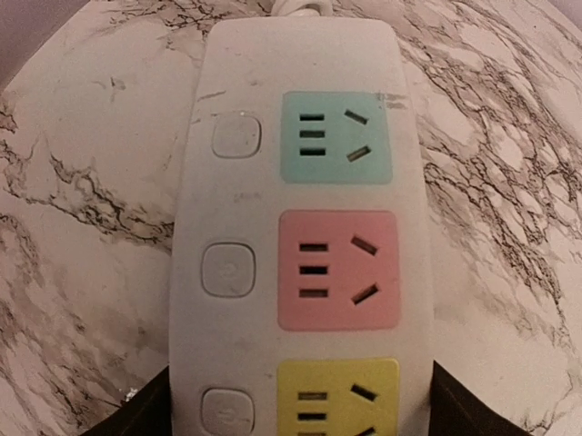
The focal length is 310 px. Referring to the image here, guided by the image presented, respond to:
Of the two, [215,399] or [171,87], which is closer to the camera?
[215,399]

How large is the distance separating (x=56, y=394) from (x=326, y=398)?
0.383 feet

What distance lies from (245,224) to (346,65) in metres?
0.063

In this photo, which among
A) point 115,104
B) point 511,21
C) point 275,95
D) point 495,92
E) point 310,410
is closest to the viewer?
point 310,410

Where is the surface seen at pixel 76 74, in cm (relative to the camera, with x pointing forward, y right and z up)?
(12.7, -12.2, 8.4)

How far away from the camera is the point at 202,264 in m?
0.078

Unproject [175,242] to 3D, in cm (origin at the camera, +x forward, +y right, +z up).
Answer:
(8.0, -3.3, -0.5)

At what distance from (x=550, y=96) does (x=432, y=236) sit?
18.4 centimetres

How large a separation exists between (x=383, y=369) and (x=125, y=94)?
0.517ft

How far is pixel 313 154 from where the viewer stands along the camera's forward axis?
0.281 feet

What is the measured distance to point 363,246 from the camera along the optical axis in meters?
0.080

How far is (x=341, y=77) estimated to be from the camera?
0.093 metres

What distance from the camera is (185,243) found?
80 mm

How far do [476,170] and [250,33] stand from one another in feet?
0.417

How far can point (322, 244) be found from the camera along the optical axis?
0.262 feet

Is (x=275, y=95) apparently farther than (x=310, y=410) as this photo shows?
Yes

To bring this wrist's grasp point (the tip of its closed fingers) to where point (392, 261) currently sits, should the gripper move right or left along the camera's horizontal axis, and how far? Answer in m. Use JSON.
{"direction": "right", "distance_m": 0.025}

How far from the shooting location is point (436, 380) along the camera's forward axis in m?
0.073

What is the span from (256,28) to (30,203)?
0.129m

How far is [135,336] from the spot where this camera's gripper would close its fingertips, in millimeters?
65

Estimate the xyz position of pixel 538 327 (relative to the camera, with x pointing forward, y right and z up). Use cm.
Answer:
(12.5, 13.2, -5.6)

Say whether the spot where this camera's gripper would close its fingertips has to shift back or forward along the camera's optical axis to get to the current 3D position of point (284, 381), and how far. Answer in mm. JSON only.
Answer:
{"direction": "back", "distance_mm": 21}

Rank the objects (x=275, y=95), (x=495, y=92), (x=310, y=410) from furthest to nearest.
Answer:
(x=495, y=92), (x=275, y=95), (x=310, y=410)

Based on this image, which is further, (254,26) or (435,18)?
(435,18)

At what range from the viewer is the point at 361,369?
7.2cm

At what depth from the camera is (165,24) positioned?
14.1 cm

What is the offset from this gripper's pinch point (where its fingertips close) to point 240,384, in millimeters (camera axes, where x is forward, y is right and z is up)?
(-22, -15, 12)
